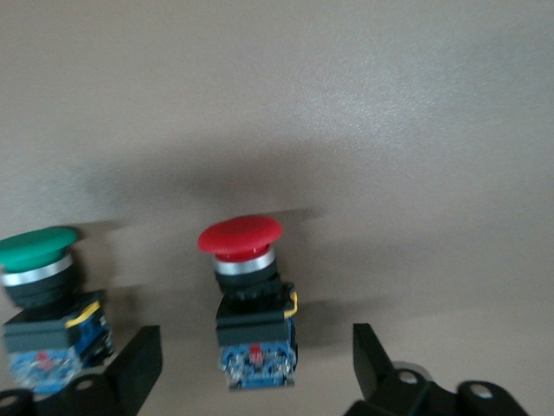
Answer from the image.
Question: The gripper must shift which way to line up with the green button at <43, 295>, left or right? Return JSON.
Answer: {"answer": "left"}

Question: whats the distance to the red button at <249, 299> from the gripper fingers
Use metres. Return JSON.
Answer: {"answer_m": 0.020}

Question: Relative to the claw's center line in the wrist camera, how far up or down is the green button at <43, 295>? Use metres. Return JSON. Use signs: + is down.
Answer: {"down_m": -0.019}

